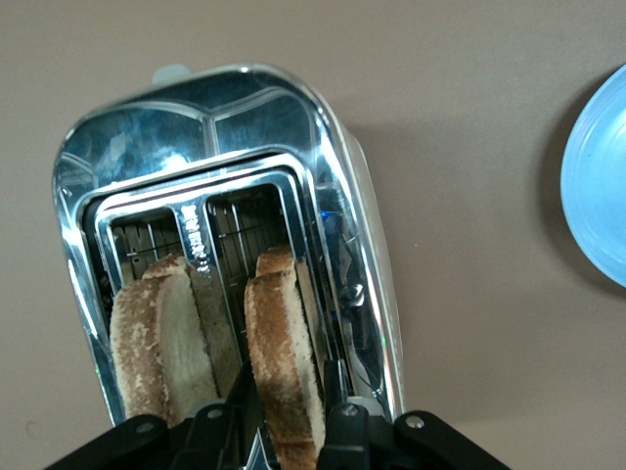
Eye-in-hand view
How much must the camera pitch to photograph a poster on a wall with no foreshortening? 77°
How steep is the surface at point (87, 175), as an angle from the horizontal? 3°
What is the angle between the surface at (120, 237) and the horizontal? 41°
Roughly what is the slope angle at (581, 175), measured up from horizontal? 16°
